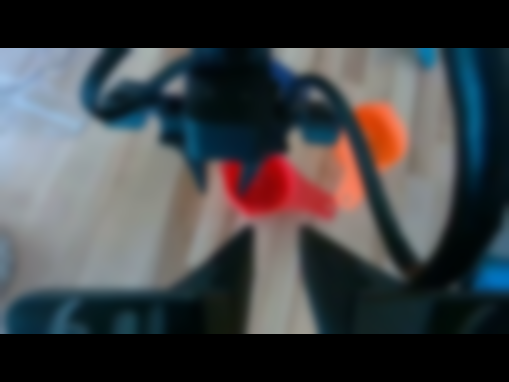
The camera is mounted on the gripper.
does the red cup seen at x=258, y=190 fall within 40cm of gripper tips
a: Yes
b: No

a: Yes

